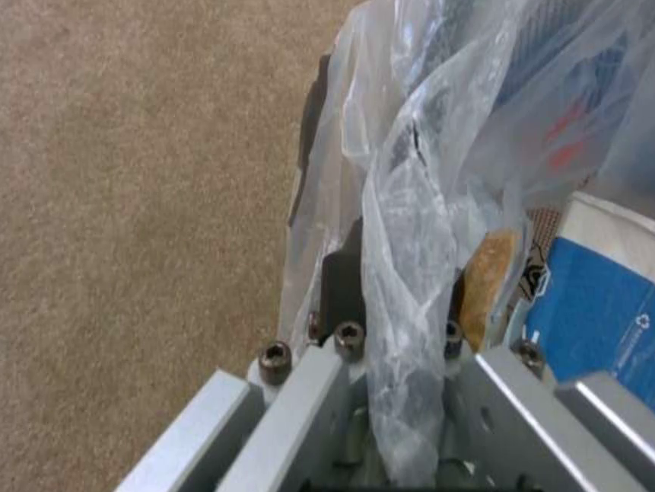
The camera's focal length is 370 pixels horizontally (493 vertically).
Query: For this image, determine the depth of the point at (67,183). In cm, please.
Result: Roughly 34 cm.
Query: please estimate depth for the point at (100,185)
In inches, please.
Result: Roughly 14 in.
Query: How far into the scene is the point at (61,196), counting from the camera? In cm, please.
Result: Roughly 34 cm.
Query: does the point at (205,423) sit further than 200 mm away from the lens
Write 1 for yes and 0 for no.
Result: 0
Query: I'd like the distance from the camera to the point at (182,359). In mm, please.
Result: Roughly 308 mm.
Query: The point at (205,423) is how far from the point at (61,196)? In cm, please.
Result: Roughly 34 cm.
